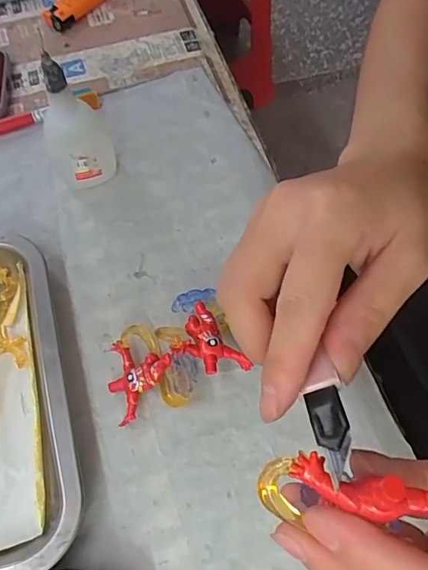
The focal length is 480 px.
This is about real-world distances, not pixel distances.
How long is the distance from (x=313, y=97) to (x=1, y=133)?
1289 mm

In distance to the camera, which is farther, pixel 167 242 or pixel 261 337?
pixel 167 242

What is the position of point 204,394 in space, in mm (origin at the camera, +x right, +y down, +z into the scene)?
(-6, 68, 287)

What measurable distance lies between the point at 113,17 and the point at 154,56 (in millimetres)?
71

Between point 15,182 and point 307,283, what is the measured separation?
0.949 feet

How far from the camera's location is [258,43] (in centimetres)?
133.1

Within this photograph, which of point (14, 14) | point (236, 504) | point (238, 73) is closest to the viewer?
point (236, 504)

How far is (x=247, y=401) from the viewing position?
0.945 ft

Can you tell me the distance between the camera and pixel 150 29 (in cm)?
44.2

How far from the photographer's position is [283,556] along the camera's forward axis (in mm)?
246

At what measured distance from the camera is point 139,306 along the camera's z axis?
0.316 meters

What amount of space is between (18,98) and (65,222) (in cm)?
14.1

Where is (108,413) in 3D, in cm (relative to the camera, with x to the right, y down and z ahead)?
(-6.4, 7.9, 28.4)

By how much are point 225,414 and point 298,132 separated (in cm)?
126.6

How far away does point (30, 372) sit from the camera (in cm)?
28.8

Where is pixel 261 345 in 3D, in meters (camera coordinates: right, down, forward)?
(0.017, 0.023, 0.175)

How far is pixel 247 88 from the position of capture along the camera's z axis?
1.407m

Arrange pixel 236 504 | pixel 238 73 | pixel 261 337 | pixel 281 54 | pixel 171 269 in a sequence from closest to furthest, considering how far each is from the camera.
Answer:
pixel 261 337, pixel 236 504, pixel 171 269, pixel 238 73, pixel 281 54

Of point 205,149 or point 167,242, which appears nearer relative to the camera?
point 167,242

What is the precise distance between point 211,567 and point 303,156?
129.7 centimetres

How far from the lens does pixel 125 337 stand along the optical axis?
0.292 m

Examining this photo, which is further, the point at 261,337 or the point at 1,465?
the point at 1,465

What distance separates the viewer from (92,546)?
25.0cm
